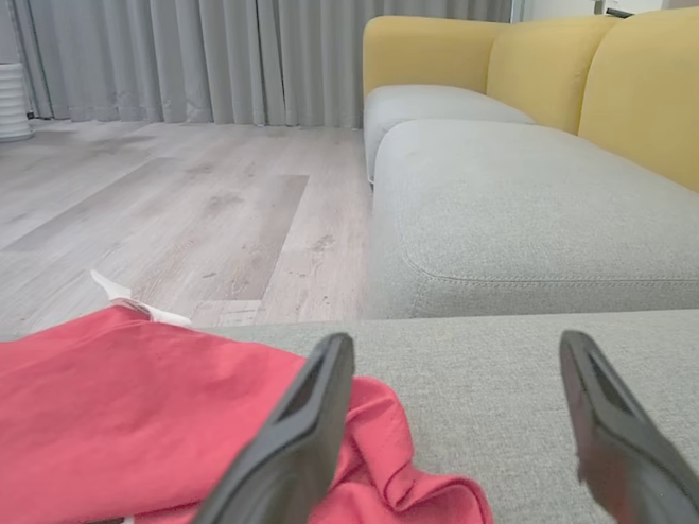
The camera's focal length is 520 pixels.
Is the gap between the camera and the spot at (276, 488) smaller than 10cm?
Yes
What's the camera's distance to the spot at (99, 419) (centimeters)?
About 21.7cm
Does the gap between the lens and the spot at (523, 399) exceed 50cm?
No
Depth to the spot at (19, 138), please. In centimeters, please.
About 295.0cm
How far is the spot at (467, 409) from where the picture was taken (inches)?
About 10.1in
